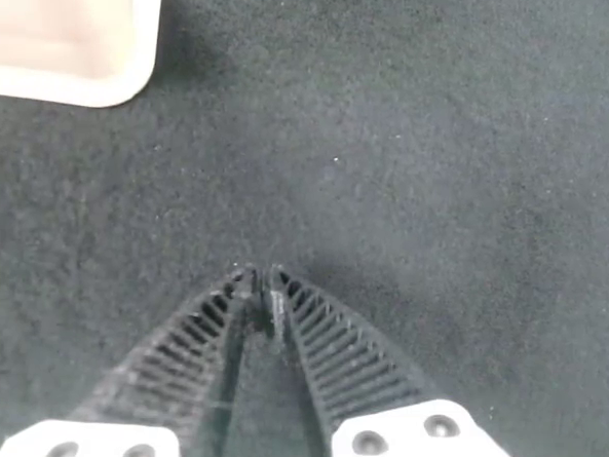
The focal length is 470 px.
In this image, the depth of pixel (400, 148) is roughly 0.17 meters.
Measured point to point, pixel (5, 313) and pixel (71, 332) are 0.02 meters apart.
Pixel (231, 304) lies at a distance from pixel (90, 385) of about 0.06 meters.
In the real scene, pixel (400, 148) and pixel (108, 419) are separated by 0.13 meters, point to point.
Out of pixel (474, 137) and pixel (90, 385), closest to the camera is pixel (90, 385).
